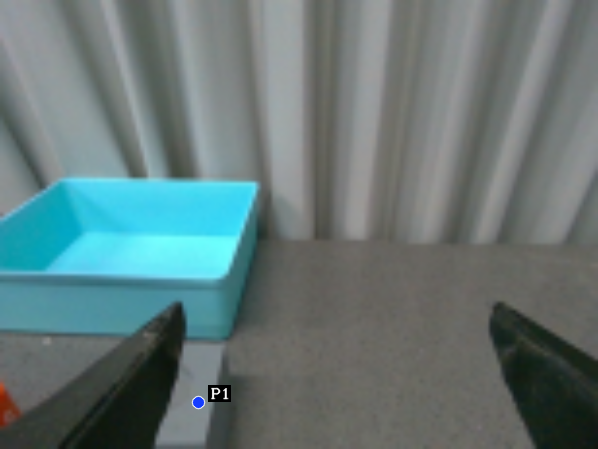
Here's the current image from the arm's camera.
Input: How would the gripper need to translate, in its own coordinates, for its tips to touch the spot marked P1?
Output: Left: 86 mm; down: 189 mm; forward: 103 mm.
